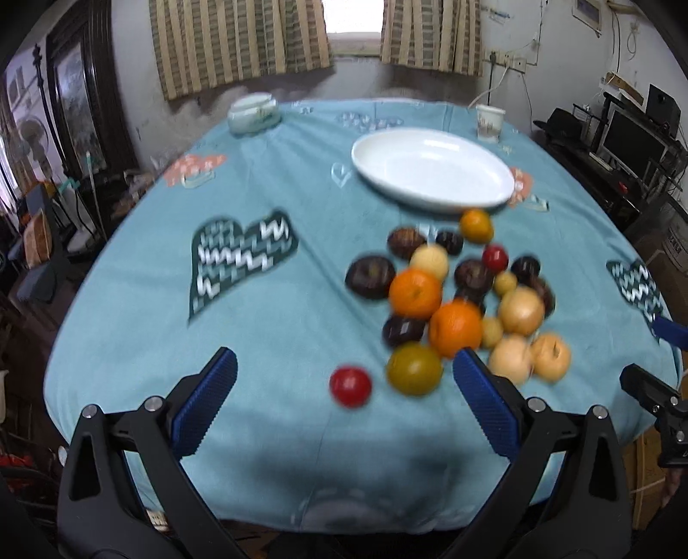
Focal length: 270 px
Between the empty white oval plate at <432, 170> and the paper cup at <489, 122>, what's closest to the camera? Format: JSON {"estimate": "empty white oval plate"}
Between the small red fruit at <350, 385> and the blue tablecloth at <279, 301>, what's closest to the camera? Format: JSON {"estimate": "small red fruit"}
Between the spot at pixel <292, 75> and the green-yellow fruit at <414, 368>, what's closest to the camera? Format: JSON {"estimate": "green-yellow fruit at <414, 368>"}
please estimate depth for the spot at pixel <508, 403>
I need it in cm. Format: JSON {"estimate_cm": 6.4}
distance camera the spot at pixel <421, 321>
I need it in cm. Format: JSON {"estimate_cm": 19.5}
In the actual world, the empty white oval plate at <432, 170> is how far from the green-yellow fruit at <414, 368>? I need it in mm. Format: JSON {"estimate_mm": 331}
